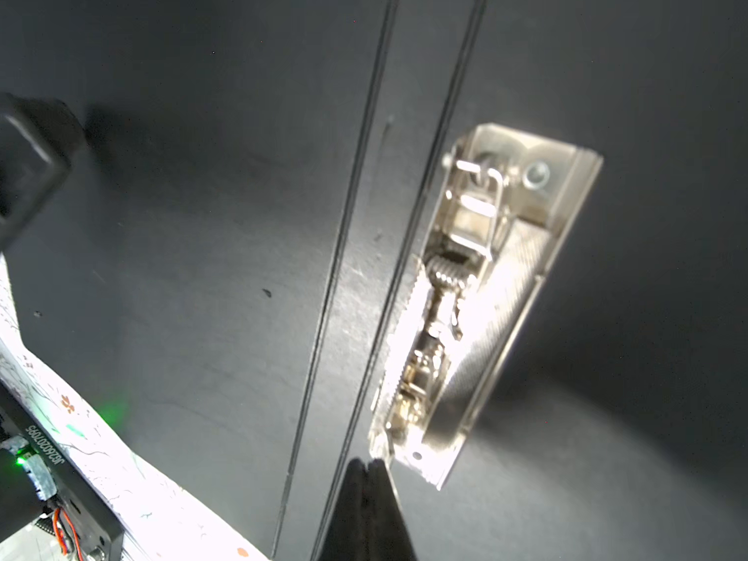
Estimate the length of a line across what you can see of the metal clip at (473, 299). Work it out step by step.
True size ≈ 3.2 cm
Edge pixels: (411, 269), (521, 322)
Size in pixels = √((521 − 411)² + (322 − 269)²) = 122 px
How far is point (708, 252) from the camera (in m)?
0.07
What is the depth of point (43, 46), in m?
0.14
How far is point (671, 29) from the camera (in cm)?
6.1
